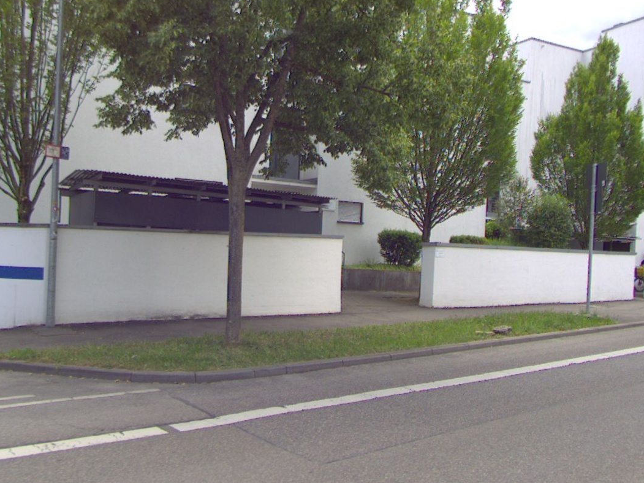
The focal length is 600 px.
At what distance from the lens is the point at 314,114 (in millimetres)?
8585

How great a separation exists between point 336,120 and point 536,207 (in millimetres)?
16920

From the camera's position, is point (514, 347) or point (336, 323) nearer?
point (514, 347)

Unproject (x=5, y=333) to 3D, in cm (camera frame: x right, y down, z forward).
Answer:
(-481, 134, 859)

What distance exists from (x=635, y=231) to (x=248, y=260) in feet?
89.0

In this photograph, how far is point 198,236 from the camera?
37.7 feet

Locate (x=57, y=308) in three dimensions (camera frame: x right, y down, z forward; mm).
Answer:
(-4486, 1078, 9724)

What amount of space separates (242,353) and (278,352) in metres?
0.50

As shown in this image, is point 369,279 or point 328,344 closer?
point 328,344

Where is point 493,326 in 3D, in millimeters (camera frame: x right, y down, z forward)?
(3182, 1548, 11972)

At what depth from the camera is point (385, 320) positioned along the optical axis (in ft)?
40.0

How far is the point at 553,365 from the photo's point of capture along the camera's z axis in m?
8.95

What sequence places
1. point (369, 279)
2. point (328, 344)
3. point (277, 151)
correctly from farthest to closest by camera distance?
1. point (369, 279)
2. point (277, 151)
3. point (328, 344)

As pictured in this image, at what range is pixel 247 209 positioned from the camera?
12747mm

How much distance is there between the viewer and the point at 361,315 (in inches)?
513

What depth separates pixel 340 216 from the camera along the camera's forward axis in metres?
21.7

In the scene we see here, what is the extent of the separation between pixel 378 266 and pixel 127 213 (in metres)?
10.7

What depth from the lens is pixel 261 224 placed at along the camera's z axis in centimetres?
1294

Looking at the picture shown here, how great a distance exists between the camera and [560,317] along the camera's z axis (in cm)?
1431

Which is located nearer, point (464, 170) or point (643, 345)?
point (643, 345)

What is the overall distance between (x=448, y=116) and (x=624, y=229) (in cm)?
2769

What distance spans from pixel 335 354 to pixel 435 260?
323 inches

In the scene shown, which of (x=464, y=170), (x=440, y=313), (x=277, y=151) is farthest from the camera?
(x=464, y=170)
